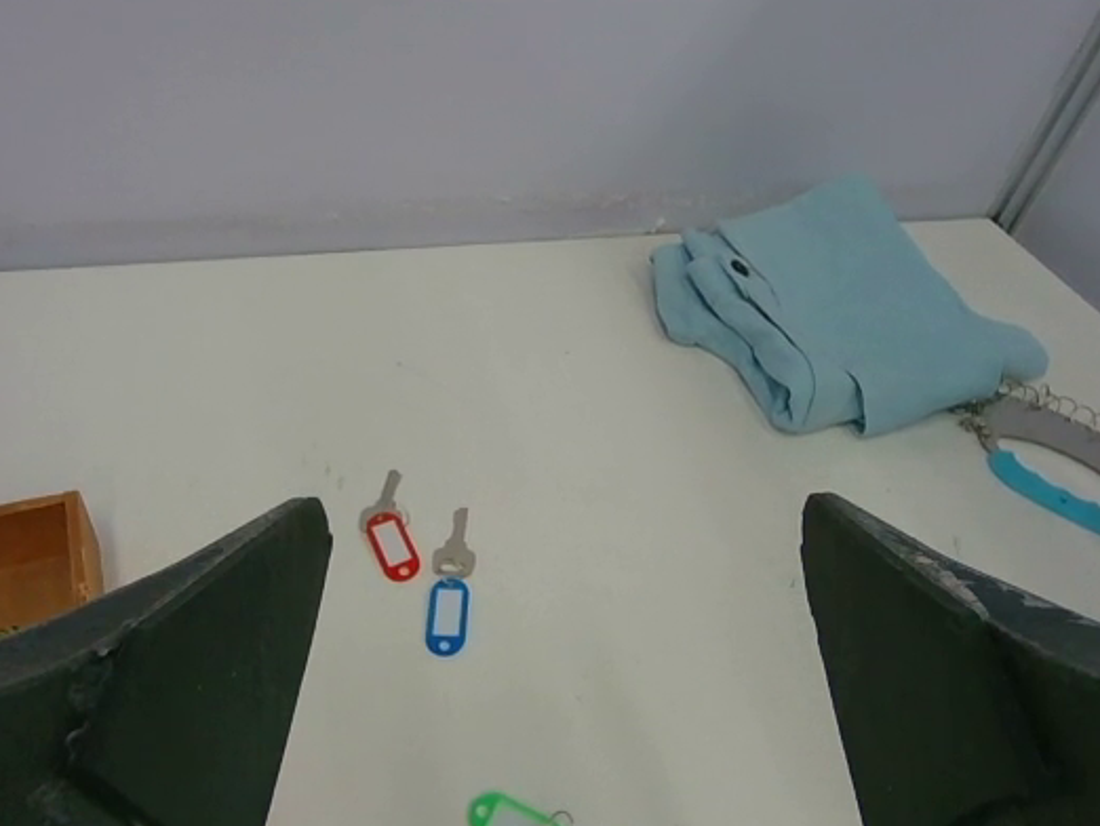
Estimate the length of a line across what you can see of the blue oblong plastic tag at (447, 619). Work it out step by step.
True size ~ 4.6 cm
Edge pixels: (444, 656), (451, 578)
Size in pixels = sqrt((451 - 444)**2 + (656 - 578)**2) = 78 px
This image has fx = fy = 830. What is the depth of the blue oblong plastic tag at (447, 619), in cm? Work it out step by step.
Distance = focal length * true size / size in pixels = 830 * 4.6 / 78 = 48.9 cm
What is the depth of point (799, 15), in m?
0.708
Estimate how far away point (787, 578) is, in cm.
52.7
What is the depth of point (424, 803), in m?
0.393
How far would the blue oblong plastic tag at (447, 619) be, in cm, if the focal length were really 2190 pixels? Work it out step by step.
Distance = focal length * true size / size in pixels = 2190 * 4.6 / 78 = 129.2 cm
